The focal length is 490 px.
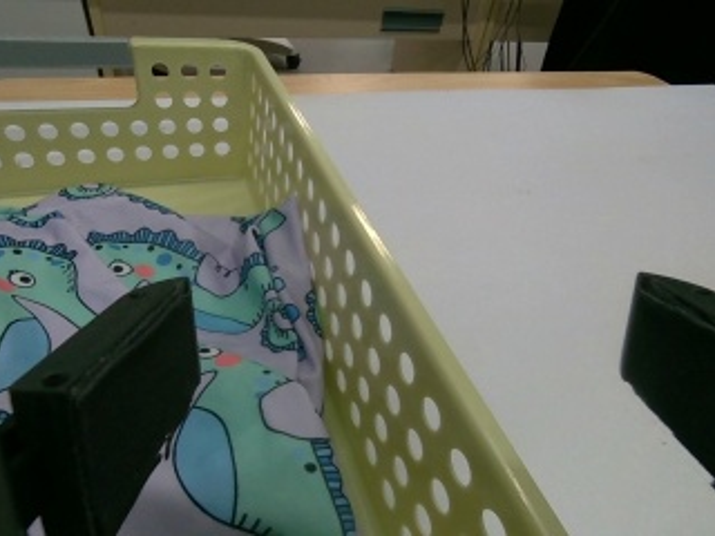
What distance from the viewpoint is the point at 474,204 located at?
33.0 cm

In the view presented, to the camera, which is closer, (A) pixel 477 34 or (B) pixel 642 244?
(B) pixel 642 244

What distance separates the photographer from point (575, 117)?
18.54 inches

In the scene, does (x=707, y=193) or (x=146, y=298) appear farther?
(x=707, y=193)

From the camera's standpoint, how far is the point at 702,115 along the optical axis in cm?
52.5

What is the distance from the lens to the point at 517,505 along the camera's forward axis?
9.8cm

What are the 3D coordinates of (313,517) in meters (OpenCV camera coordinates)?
(-0.010, 0.060, 0.116)

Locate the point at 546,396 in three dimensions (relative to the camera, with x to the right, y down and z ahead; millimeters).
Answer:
(86, 59, 220)

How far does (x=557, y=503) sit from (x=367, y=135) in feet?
0.947

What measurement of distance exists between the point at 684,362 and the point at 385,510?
0.111 m

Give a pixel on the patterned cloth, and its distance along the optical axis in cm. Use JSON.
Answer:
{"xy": [222, 412], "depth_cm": 13.9}

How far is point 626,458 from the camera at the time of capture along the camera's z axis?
0.660 feet

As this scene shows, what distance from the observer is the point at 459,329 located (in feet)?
0.800

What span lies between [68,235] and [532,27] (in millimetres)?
1820

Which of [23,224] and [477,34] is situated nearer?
[23,224]

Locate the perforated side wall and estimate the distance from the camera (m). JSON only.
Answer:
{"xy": [376, 336], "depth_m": 0.152}

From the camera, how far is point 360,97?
0.436m

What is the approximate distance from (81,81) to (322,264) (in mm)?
375

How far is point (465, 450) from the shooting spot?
113 millimetres
